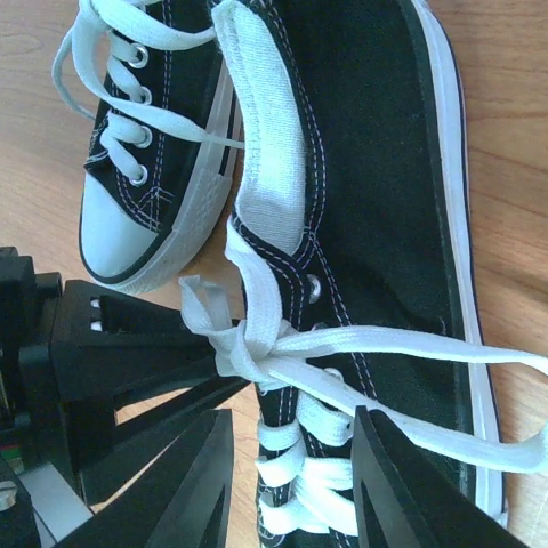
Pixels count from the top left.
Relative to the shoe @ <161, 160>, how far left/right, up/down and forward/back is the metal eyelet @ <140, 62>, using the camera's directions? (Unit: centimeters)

Left: 0.7 cm / up: 3.9 cm / back: 0.8 cm

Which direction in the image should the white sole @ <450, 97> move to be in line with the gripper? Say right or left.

Left

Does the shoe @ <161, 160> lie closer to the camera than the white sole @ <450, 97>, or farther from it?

Farther

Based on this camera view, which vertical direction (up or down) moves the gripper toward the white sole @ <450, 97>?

Up

